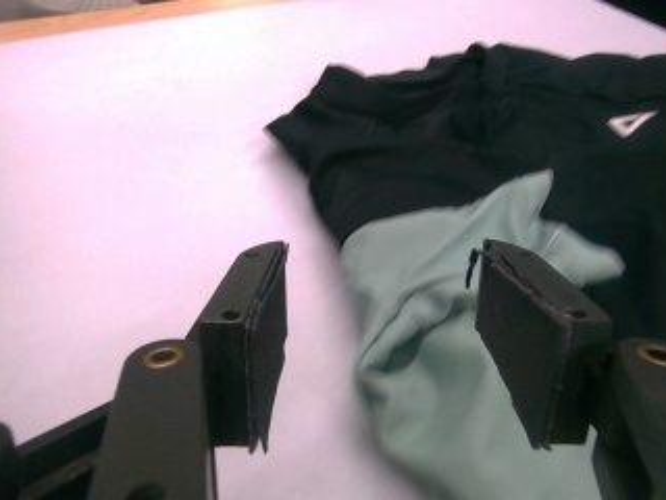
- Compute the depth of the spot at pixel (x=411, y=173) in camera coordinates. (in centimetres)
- 20.8 centimetres
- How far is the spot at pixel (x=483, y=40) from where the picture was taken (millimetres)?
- 373 millimetres
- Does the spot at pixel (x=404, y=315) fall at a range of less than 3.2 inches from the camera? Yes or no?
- no
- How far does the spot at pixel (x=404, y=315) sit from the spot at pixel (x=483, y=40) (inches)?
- 12.4 inches
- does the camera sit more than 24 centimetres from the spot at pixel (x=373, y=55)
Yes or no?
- yes
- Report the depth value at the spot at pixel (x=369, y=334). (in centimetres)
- 15.0 centimetres
